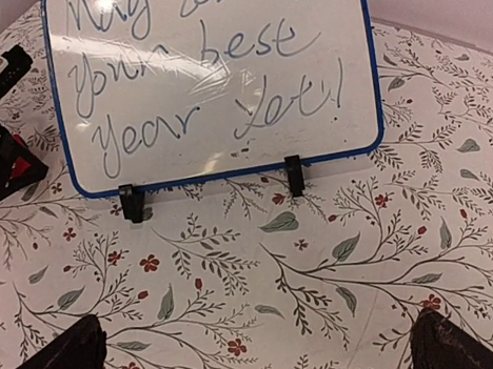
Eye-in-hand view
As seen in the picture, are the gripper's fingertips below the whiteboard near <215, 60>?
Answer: Yes
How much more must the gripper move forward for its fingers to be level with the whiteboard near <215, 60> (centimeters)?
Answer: Approx. 24.3 cm
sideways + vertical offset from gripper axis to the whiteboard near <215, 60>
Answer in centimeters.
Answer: Left by 3.3 cm; up by 3.1 cm
